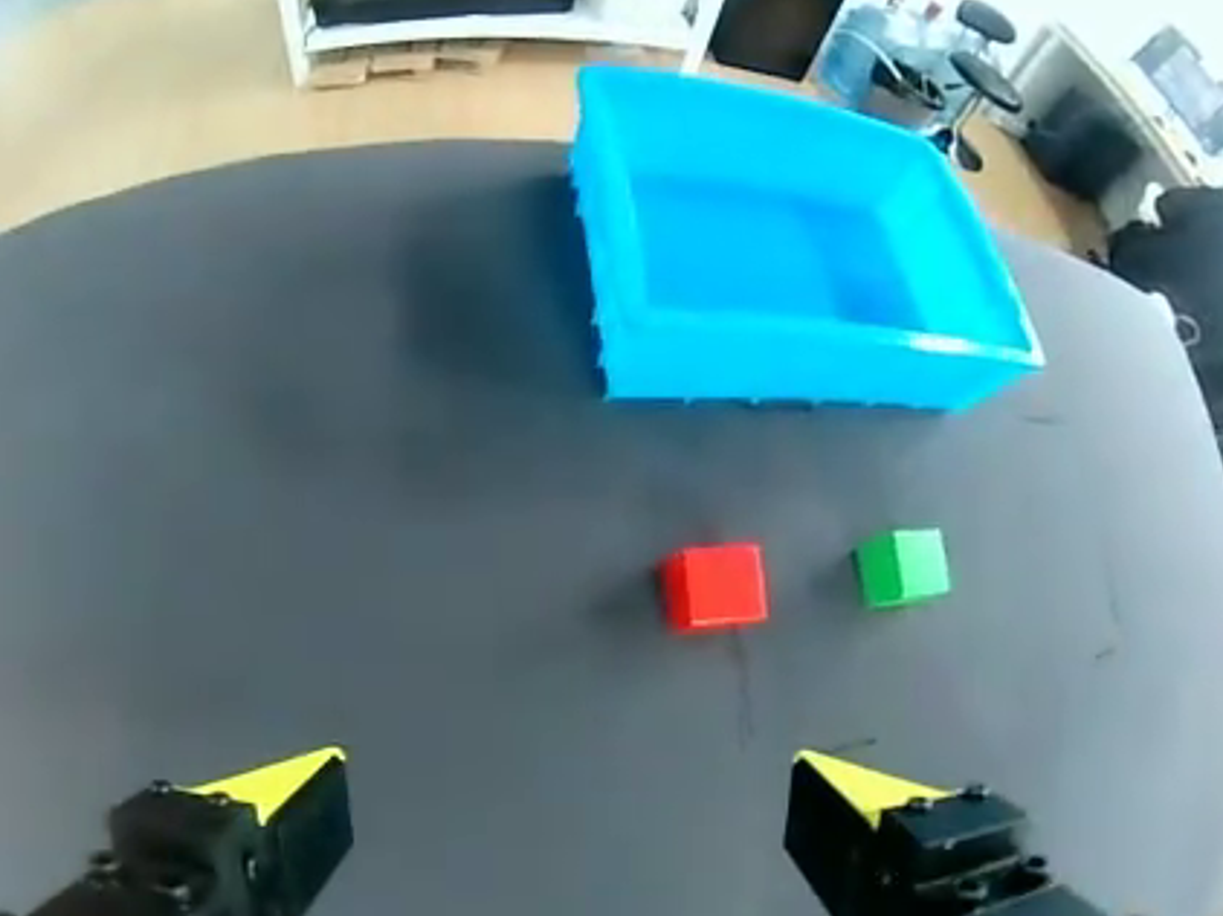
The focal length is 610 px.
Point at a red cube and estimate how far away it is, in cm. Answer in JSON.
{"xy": [717, 581], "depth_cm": 22.2}
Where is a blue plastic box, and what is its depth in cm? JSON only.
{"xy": [792, 247], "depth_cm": 30.5}
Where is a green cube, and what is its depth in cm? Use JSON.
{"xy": [902, 566], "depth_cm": 23.4}
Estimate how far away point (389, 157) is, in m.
0.295
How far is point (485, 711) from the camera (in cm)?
22.5
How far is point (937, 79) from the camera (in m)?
1.302
